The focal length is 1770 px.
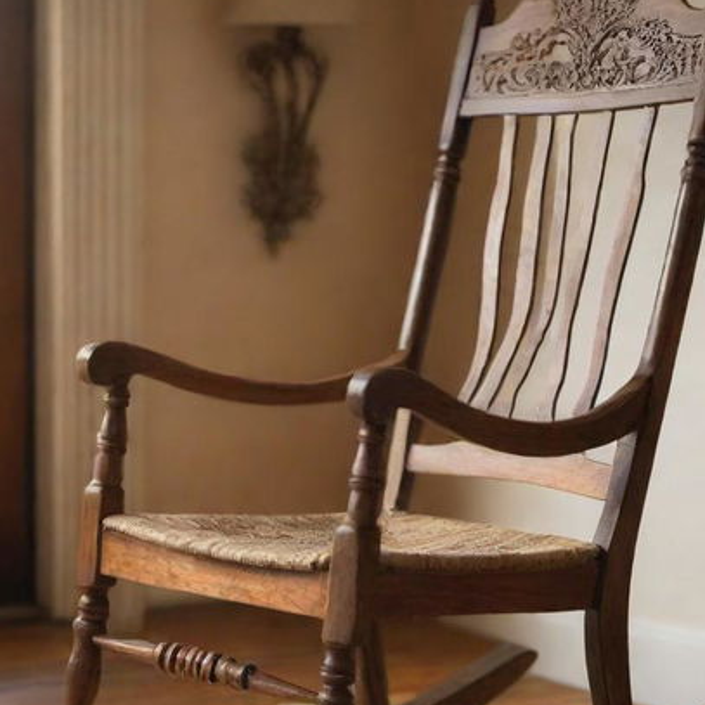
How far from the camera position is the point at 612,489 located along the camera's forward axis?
2427 millimetres

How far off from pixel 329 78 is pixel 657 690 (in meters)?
1.55

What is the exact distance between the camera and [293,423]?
4.02 metres

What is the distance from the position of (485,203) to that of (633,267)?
479 millimetres

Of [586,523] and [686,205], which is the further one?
[586,523]

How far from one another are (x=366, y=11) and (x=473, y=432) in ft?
6.45

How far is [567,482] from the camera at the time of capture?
2.51m

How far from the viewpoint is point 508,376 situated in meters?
2.69

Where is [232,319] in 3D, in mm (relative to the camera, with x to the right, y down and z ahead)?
(-263, -72, 3906)

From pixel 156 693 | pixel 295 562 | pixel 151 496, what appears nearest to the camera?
pixel 295 562

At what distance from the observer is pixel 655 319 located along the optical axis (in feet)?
8.05

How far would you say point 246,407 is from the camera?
3.96 metres

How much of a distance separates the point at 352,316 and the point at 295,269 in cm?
18

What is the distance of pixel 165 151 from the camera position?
3794mm

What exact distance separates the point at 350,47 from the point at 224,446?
3.05 feet

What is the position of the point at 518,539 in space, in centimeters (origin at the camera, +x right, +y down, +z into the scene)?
(23, 26, 244)

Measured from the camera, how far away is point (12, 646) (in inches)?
138

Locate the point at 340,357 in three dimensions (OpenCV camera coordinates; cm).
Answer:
(-3, 1, 406)

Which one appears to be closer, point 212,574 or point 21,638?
point 212,574

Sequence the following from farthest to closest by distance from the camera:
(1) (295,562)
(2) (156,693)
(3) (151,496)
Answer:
(3) (151,496) > (2) (156,693) > (1) (295,562)

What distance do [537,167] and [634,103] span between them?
0.67 feet

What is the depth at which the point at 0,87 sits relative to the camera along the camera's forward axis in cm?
370

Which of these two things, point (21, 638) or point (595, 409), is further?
point (21, 638)
